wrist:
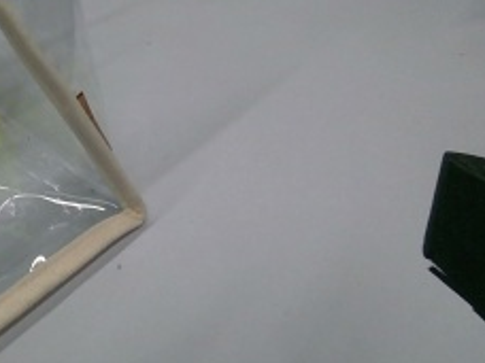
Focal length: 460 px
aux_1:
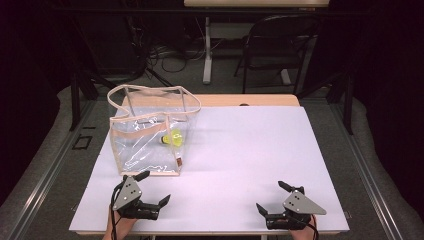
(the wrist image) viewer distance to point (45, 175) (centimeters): 22
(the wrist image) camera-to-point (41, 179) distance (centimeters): 22
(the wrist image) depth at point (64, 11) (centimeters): 38
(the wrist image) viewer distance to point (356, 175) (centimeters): 23
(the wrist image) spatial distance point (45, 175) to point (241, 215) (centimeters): 10
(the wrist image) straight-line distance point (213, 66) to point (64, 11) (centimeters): 17
